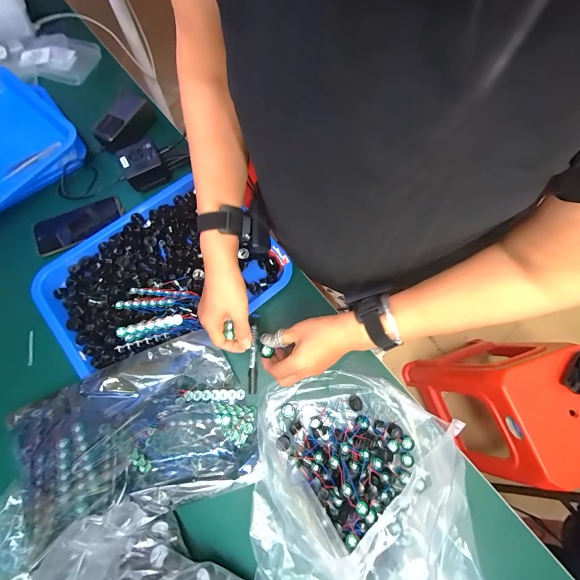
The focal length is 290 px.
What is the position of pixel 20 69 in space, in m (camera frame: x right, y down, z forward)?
(-0.604, -0.493, 0.641)

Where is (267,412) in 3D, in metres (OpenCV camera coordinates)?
(-0.036, 0.195, 0.457)

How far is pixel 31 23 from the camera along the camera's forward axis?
2.193 feet

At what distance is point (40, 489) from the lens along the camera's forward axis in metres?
0.38

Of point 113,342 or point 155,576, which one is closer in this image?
point 155,576

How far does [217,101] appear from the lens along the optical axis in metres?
0.31

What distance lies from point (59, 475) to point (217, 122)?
502 millimetres

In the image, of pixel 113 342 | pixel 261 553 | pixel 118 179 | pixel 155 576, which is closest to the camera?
pixel 155 576

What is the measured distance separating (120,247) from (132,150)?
19.4 cm

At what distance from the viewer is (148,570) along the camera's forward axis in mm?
340

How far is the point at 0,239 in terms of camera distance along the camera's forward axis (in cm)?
57.3

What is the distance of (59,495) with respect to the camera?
38.2 cm

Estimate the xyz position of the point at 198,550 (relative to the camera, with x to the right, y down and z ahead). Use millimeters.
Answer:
(-130, 369, 406)

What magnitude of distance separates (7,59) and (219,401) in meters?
0.88

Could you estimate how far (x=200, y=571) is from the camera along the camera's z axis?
1.180ft

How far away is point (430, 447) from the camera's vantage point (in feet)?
1.44

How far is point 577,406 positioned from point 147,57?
5.124ft

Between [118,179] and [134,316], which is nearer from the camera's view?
[134,316]

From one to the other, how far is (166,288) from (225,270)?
18.0cm

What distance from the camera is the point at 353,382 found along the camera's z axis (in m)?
0.47

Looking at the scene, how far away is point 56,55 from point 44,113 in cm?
17.3

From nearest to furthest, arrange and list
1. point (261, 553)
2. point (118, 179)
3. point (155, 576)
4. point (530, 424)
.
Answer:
point (155, 576), point (261, 553), point (118, 179), point (530, 424)

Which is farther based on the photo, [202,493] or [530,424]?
[530,424]
